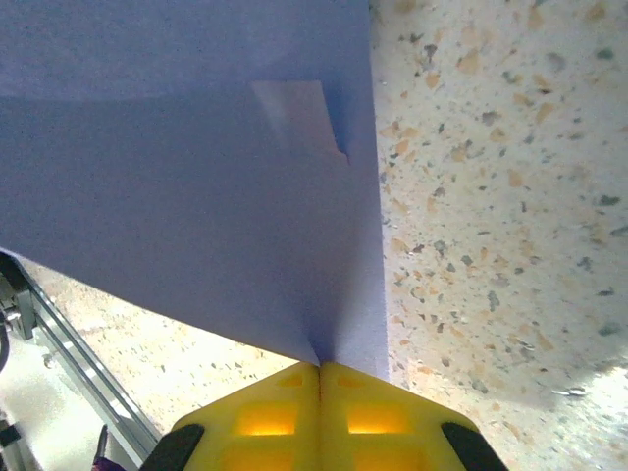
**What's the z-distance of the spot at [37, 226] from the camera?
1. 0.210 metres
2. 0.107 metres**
2.

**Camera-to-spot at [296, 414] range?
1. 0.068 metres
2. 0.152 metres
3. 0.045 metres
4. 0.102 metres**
1.

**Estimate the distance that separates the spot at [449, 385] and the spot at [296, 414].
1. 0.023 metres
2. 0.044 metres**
2.

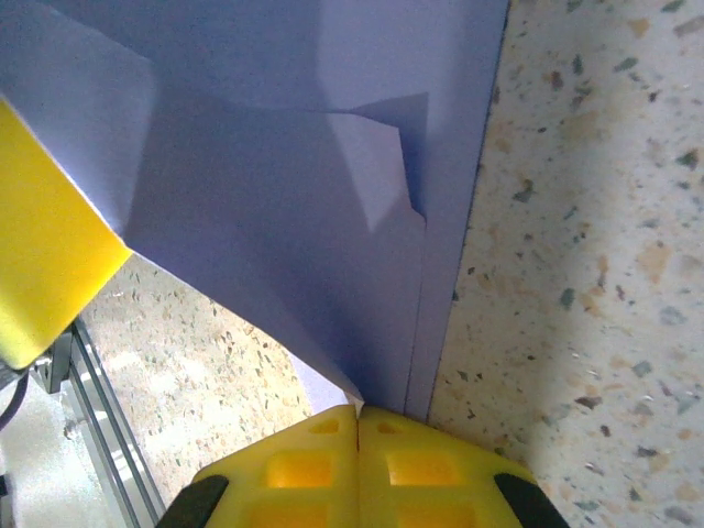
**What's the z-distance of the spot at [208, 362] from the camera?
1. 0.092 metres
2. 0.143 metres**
2.

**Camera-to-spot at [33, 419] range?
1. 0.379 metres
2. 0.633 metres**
1.

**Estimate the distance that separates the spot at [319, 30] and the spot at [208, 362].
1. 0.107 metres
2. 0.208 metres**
1.

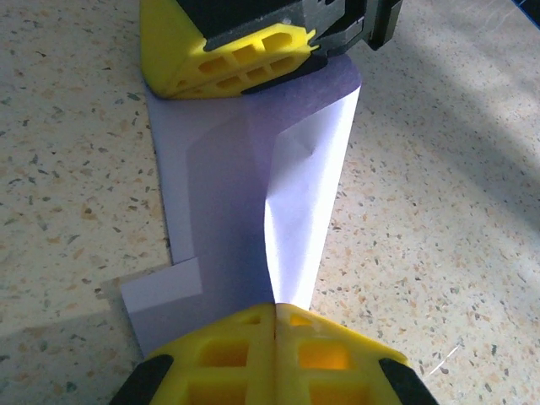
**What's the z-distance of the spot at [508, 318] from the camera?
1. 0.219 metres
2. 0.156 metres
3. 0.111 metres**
2.

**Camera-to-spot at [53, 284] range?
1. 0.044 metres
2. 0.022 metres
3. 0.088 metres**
3.

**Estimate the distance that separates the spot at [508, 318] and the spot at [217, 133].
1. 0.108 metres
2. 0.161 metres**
2.

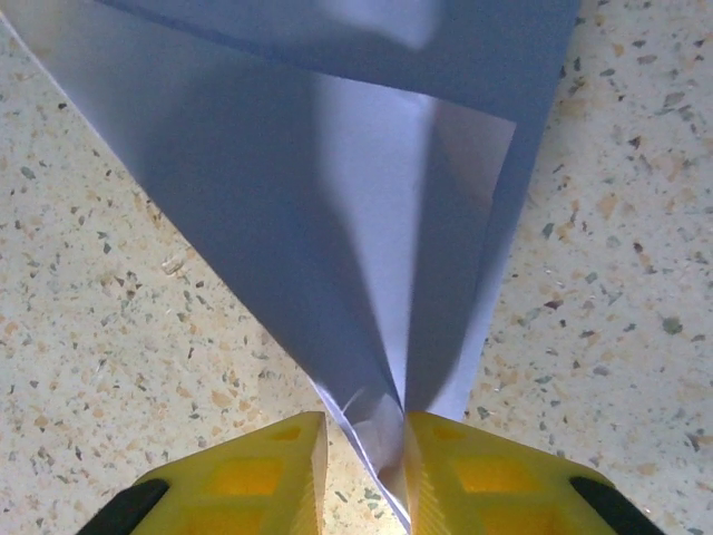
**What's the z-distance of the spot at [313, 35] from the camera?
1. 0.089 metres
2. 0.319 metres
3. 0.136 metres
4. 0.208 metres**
1.

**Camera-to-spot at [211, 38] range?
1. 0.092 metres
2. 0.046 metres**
1.

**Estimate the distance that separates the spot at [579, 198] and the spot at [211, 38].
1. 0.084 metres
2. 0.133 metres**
1.

